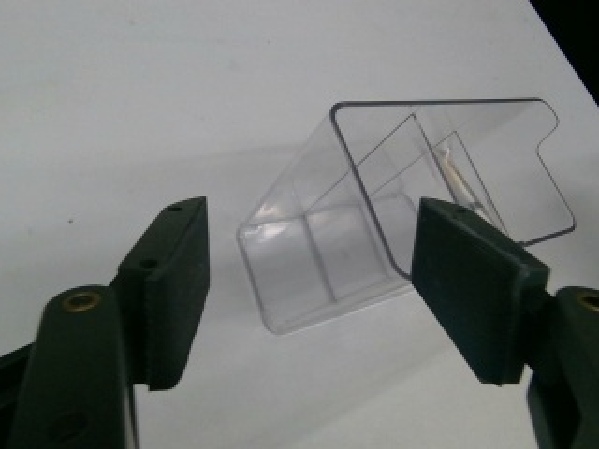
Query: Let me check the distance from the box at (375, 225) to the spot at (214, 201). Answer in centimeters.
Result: 13.0 centimetres
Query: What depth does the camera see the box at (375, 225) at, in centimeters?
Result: 10.3 centimetres
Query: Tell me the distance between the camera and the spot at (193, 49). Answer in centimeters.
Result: 24.9 centimetres
